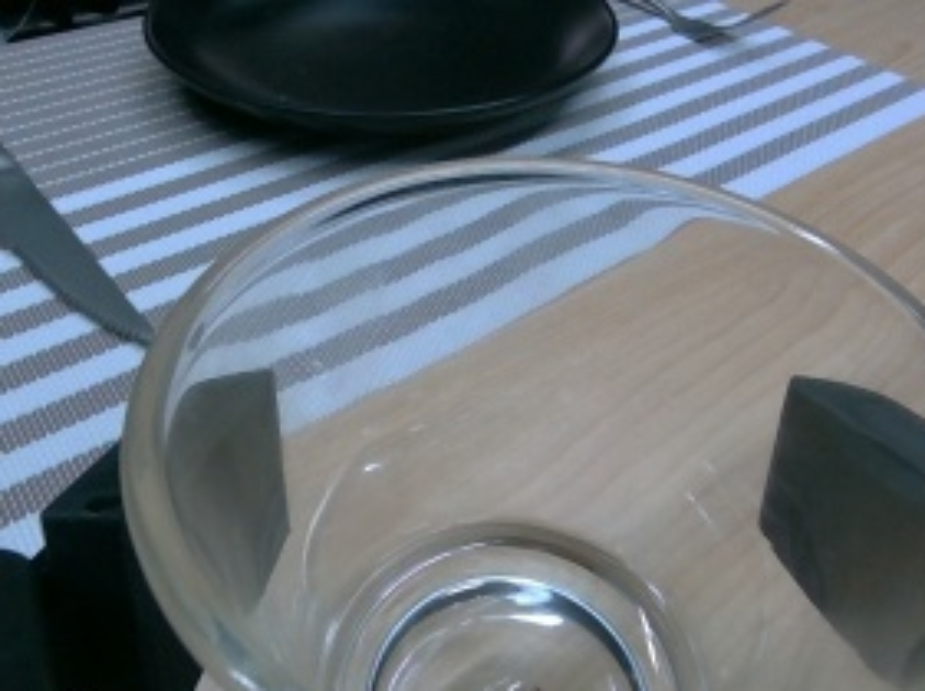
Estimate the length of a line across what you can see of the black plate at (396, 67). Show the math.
Actual span ~ 17.2 cm
Edges: (169, 67), (594, 67)
Span in pixels = 594 - 169 = 425 px
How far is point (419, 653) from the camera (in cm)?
13.4
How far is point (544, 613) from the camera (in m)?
0.143
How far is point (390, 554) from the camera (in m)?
0.146
